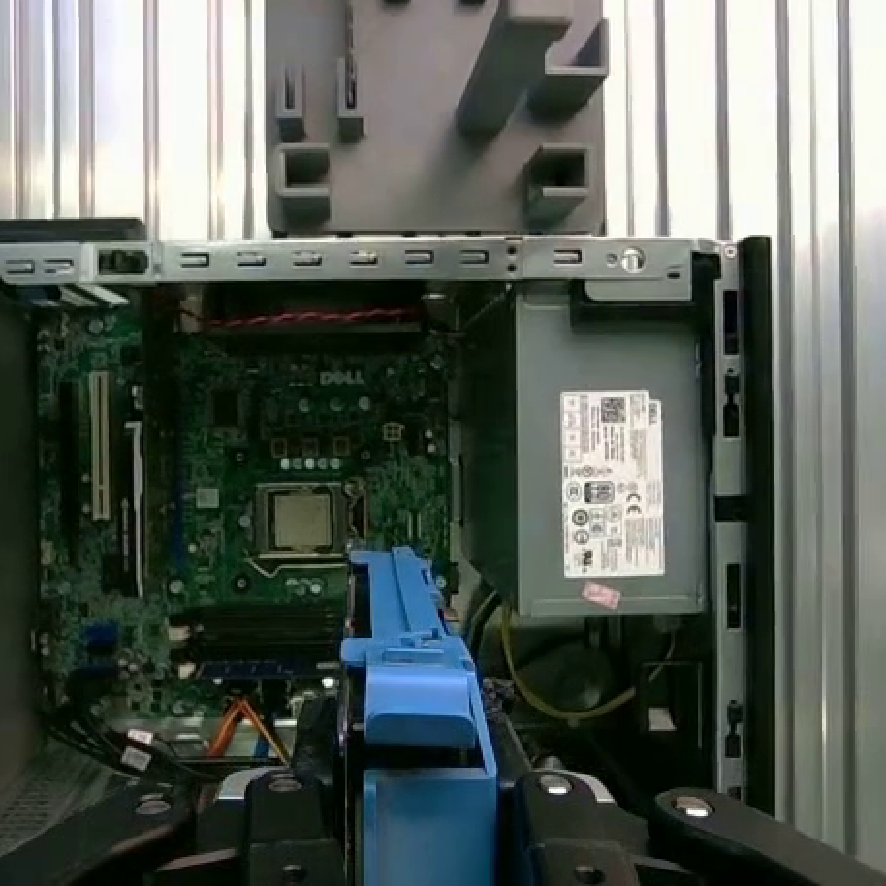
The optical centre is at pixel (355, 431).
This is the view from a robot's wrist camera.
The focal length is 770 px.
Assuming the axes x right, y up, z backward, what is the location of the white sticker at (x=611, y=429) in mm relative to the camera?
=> (106, 1, -320)
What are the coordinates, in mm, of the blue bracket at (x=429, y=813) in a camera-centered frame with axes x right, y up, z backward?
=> (12, -61, -123)
